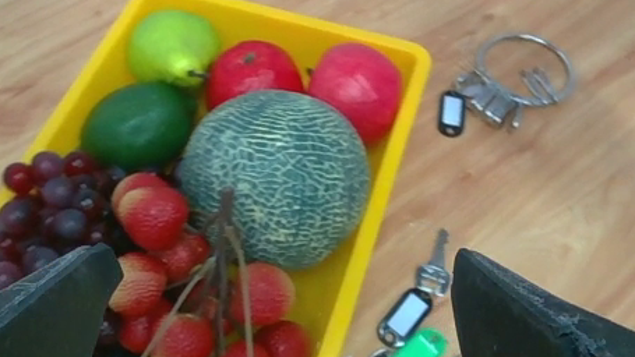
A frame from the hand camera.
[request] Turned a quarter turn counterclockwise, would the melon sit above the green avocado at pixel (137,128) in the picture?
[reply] Yes.
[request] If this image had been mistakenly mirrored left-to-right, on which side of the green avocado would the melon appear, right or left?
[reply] Left.
